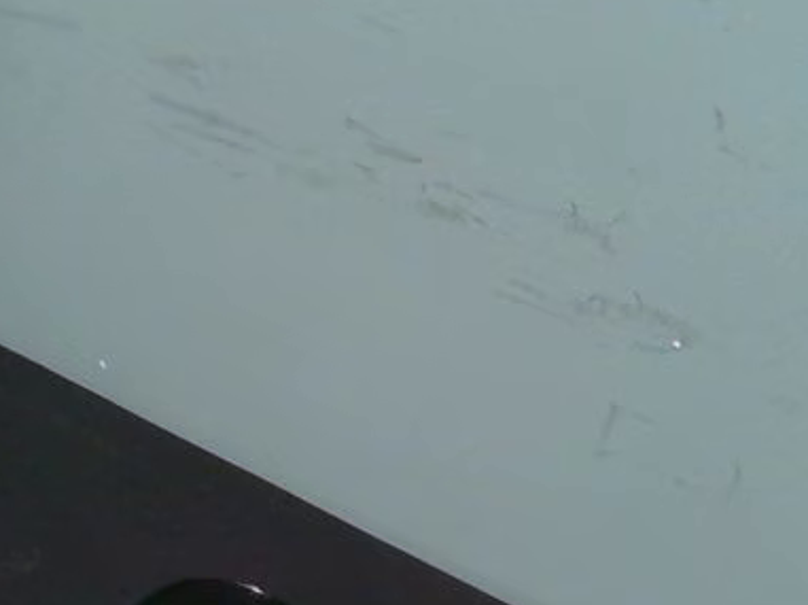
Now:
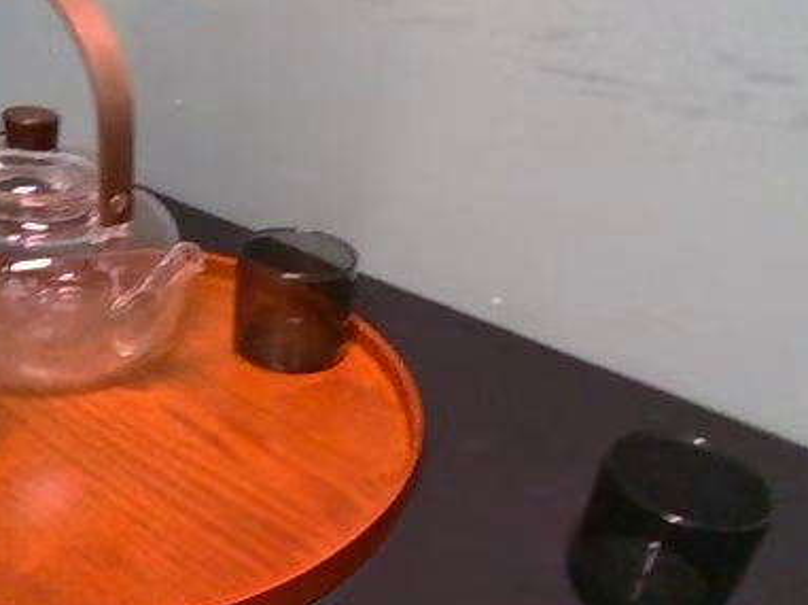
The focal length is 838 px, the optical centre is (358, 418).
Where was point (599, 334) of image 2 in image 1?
[215, 413]
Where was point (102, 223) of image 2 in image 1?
out of view
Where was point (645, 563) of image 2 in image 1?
out of view
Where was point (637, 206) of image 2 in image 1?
[257, 275]
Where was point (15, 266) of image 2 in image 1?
out of view
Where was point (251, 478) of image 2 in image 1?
out of view
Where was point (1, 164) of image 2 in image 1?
out of view
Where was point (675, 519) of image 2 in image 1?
out of view
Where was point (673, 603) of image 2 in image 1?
out of view
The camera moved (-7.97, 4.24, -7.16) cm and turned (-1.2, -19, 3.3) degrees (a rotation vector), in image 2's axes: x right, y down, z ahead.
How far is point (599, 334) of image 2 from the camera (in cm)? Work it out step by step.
In image 1: (215, 413)
Lens distortion: small
Without the rotation = (215, 413) rotated by (1.2, 19, -3.3) degrees = (495, 395)
Shift in x = 495 − 599 = -104 px
Pixels from centre = 495 − 358 = 137 px
Depth = (focal length × move right − pixels from centre × move ahead) / shift = (838 × (-7.97) − 137 × (-7.16)) / (-104) = (-6678.86 − (-980.92)) / (-104) = -5697.94 / (-104) = 54.8 cm
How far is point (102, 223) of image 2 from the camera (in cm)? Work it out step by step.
In image 1: out of view, so can't triangulate
Depth by eye ≈ 38.2 cm
